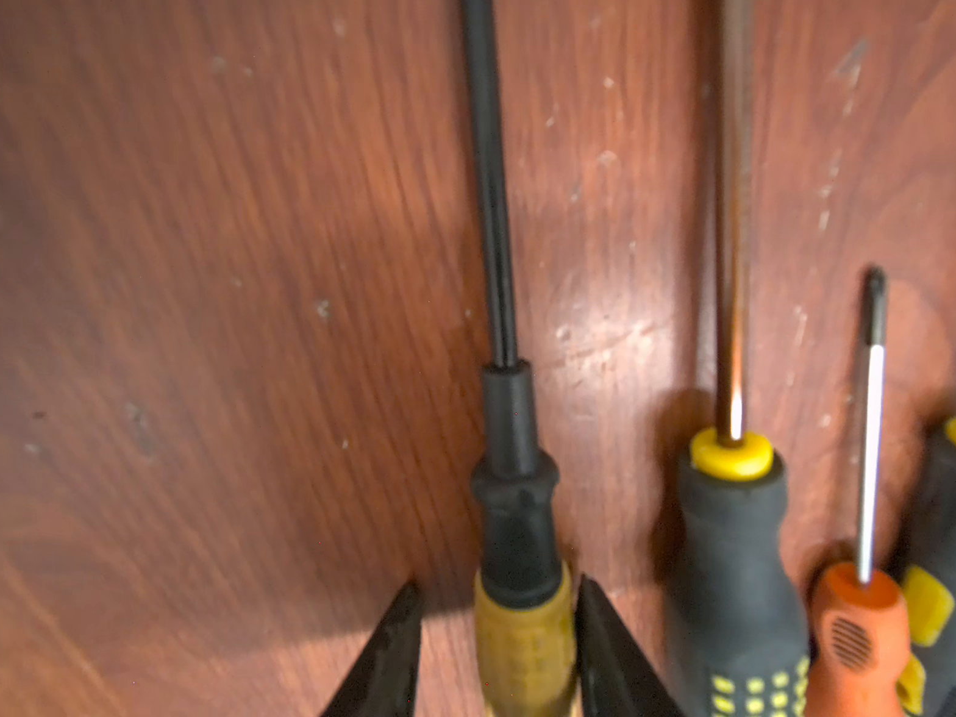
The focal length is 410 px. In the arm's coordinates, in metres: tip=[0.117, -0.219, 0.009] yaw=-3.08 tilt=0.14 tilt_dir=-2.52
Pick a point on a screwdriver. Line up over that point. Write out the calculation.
Screwdriver: at (858, 603)
Going straight down, the gripper lands at: (500, 595)
Offset right in the picture ≈ 0.086 m
Offset up in the picture ≈ -0.006 m
Picture right, in the arm's axes = (cos(yaw), sin(yaw)) = (cos(-3.08), sin(-3.08)) = (-0.998, -0.062)
Picture up, in the arm's axes = (-sin(yaw), cos(yaw)) = (0.062, -0.998)
Move = offset right * picture right + offset up * picture up = 0.086 * (-0.998, -0.062) + (-0.006) * (0.062, -0.998) = (-0.086, 0.001) m
Goal = tip + move = (0.117, -0.219) + (-0.086, 0.001) = (0.031, -0.218) m
Distance to move = sqrt((-0.086)^2 + 0.001^2) = 0.086 m
Lined up already (within 0.02 m)? 0.086 >= 0.02, so no
